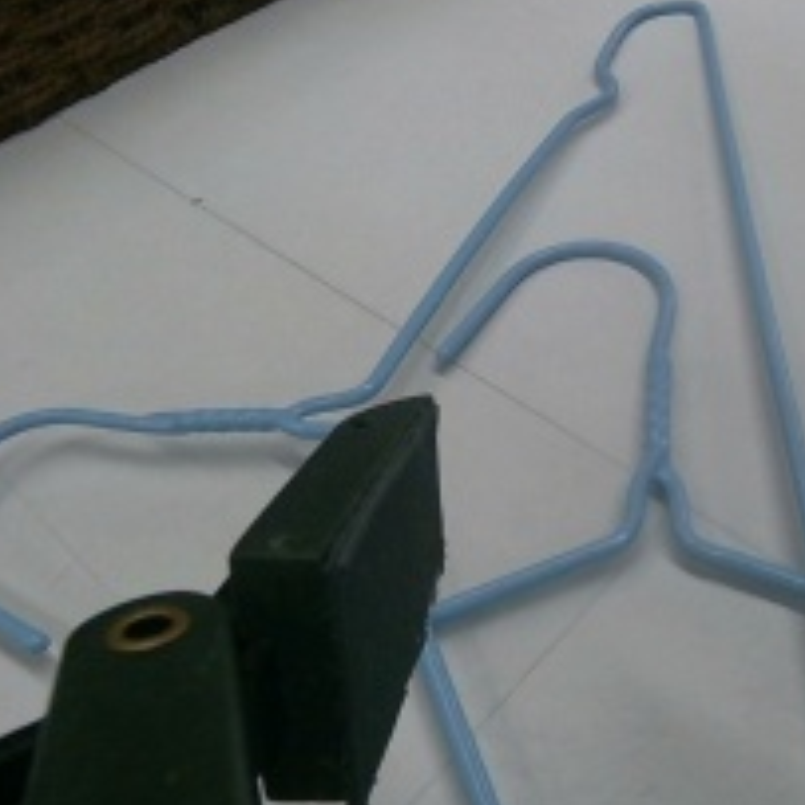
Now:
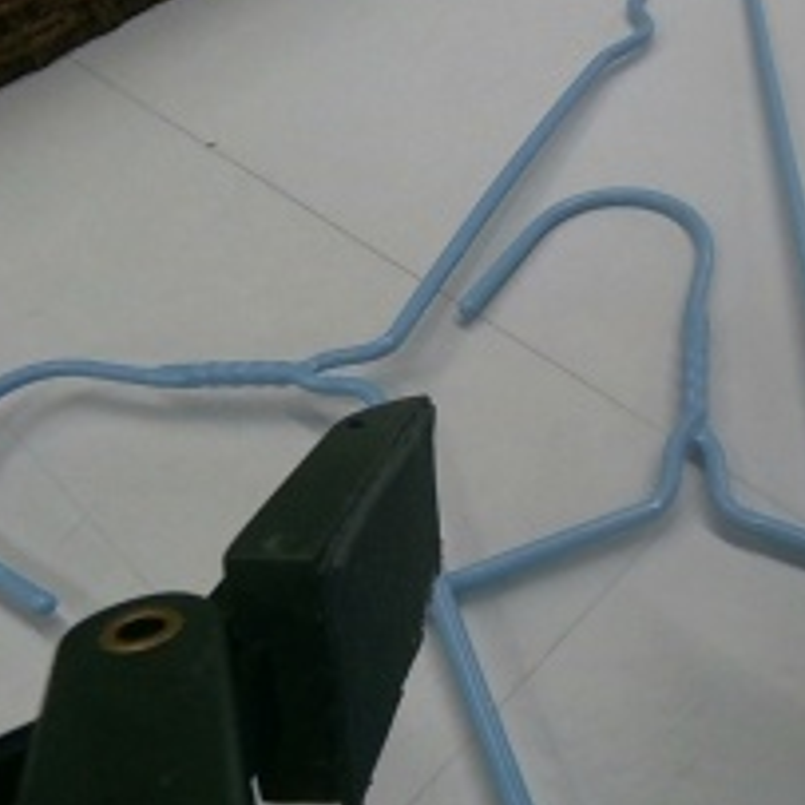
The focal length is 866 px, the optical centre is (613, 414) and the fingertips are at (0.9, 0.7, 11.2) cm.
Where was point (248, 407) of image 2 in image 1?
[234, 452]
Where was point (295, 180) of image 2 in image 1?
[278, 235]
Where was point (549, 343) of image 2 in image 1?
[520, 387]
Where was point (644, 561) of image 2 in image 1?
[611, 592]
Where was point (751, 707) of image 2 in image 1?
[711, 728]
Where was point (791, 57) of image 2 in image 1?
[747, 117]
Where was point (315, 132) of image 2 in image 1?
[297, 189]
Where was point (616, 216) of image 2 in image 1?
[583, 267]
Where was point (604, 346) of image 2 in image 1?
[572, 391]
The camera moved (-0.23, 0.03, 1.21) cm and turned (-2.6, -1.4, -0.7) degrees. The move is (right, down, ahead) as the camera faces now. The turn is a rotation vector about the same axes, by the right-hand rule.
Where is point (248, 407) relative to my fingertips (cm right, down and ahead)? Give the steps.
Match in image 1: (234, 452)
Lens distortion: small
Corrected for the turn = (234, 452) rotated by (2.6, 1.4, 0.7) degrees = (259, 408)
Parallax in x = 259 - 248 = 11 px
Pixels from centre = 259 - 613 = -354 px
Depth = (focal length · move right - pixels from centre · move ahead) / parallax = (866 · (-0.23) - (-354) · 1.21) / 11 = (-199.18 - (-428.34)) / 11 = 229.16 / 11 = 20.8 cm
Right of the camera = (x - centre x) · depth / focal length = (248 - 613) · 20.8 / 866 = -8.8 cm
Down from the camera = (y - centre y) · depth / focal length = (407 - 414) · 20.8 / 866 = -0.2 cm
Offset = (right, down, depth) - fingertips = (-8.8, -0.2, 20.8) - (0.9, 0.7, 11.2) = (-9.7, -0.9, 9.6) cm
Between the fingers? no
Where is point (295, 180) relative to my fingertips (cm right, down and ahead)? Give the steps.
Match in image 1: (278, 235)
Lens distortion: small, but there's too little parallax to triangulate reliably
Depth ≈ 24.7 cm
Right of the camera = (x - centre x) · depth / focal length = (295 - 613) · 24.7 / 866 = -9.1 cm
Down from the camera = (y - centre y) · depth / focal length = (180 - 414) · 24.7 / 866 = -6.7 cm
Offset = (right, down, depth) - fingertips = (-9.1, -6.7, 24.7) - (0.9, 0.7, 11.2) = (-10.0, -7.4, 13.5) cm
Between the fingers? no
